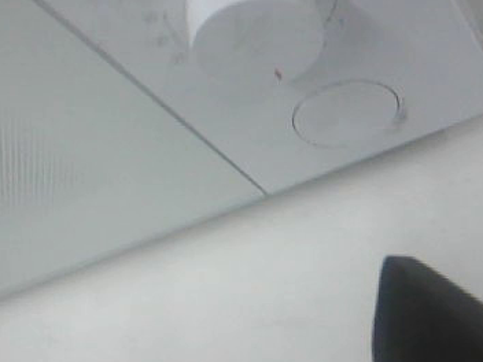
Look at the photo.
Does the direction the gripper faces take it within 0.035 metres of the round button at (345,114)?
no
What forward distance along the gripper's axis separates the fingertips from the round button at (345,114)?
11.5 centimetres
